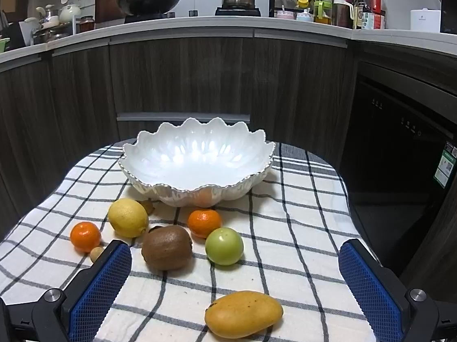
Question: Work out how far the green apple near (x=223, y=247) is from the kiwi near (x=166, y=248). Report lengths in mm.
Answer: 66 mm

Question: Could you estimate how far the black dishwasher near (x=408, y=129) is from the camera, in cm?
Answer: 50.6 cm

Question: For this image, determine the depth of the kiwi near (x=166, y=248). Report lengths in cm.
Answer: 26.9 cm

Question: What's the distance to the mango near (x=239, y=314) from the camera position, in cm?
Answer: 20.3 cm

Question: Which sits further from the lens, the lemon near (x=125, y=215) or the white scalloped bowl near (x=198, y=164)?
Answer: the white scalloped bowl

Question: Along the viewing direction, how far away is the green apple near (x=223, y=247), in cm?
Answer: 28.6 cm

